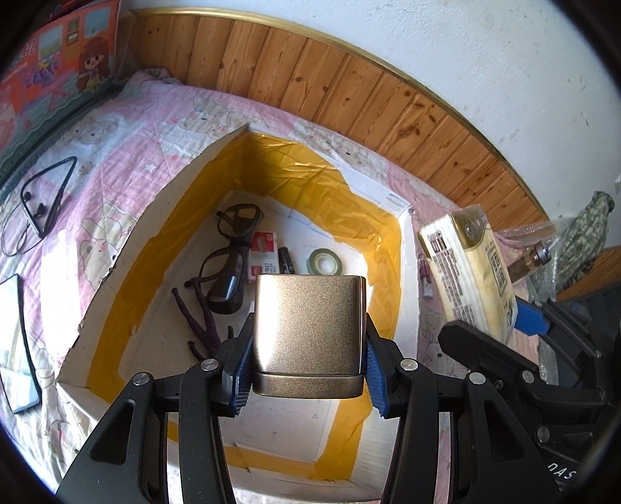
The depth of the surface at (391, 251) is 0.283 m.
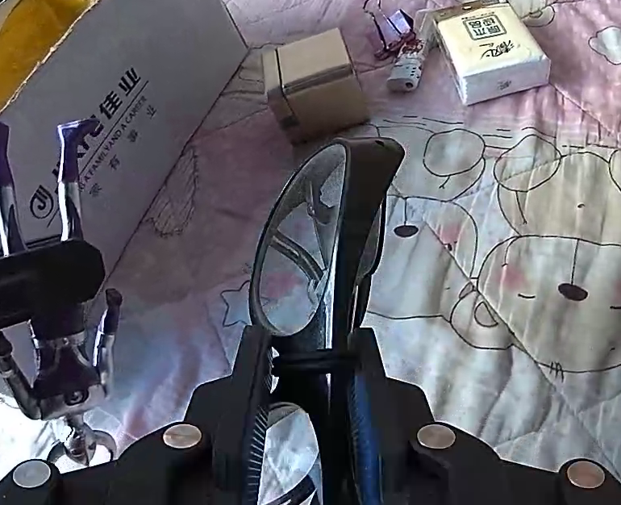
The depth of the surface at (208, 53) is 0.320 m.
